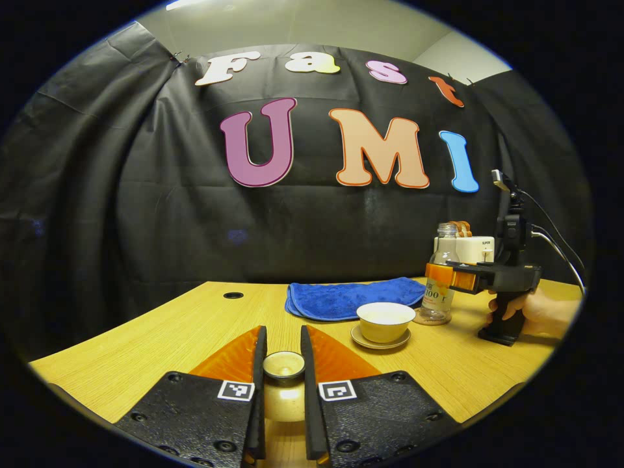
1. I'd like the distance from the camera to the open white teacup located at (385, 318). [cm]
25.6 centimetres
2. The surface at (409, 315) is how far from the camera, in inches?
9.8 inches
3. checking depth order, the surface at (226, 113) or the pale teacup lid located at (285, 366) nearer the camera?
the pale teacup lid located at (285, 366)
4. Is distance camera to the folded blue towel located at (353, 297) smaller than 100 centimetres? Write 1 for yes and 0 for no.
1
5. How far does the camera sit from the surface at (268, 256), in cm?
61.9 centimetres
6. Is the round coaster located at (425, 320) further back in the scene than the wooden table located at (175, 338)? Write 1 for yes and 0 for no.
1
